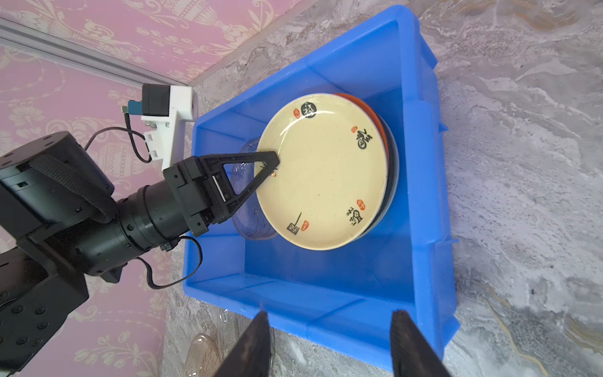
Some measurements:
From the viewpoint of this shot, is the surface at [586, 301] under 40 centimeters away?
Yes
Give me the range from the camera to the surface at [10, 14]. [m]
0.553 meters
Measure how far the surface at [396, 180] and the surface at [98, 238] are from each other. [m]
0.287 meters
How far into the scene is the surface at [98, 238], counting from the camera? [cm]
27.4 centimeters
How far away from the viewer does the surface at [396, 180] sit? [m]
0.261 meters
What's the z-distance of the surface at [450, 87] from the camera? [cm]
25.2 centimeters
